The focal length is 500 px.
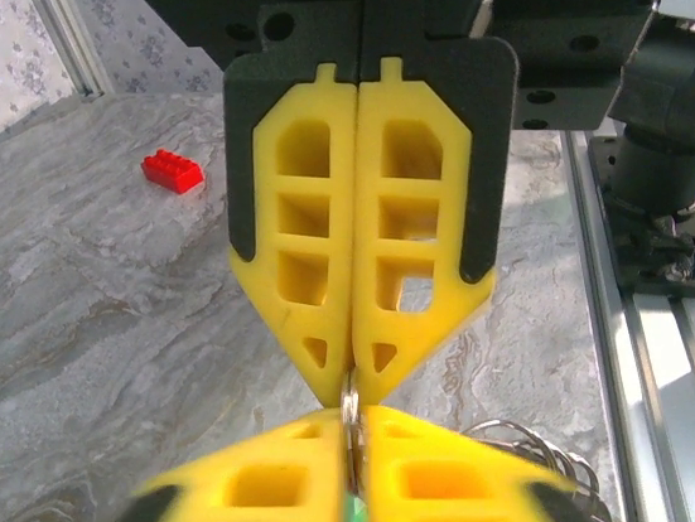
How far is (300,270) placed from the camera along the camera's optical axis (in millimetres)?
103

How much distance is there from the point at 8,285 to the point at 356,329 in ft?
1.459

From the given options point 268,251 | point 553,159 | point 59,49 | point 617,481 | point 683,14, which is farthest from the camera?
point 59,49

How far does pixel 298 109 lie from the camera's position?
0.090 m

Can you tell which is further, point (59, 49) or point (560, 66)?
point (59, 49)

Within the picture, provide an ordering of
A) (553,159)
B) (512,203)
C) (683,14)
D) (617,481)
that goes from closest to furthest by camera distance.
(617,481), (683,14), (512,203), (553,159)

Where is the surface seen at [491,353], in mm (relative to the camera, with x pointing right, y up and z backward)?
(91, -59, -316)

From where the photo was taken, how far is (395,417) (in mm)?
85

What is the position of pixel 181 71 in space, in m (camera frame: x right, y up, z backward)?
(-0.266, 0.303, -0.776)

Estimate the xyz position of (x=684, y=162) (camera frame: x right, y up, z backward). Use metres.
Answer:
(0.232, 0.068, -0.338)

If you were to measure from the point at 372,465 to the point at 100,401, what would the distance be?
312 mm

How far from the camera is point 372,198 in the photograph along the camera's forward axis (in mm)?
89

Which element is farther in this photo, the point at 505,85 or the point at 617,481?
the point at 617,481

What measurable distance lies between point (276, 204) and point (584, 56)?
0.075 meters

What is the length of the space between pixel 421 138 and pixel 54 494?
306 mm

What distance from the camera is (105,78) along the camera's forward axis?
0.812 metres

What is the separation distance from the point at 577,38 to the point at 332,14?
52 millimetres

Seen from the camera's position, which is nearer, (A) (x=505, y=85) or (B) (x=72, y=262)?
(A) (x=505, y=85)

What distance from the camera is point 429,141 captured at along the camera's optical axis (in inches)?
3.49

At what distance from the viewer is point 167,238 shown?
1.462ft

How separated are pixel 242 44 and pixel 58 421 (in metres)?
0.303

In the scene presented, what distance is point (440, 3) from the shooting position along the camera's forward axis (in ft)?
0.266

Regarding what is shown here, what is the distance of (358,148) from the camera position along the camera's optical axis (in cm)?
8.8
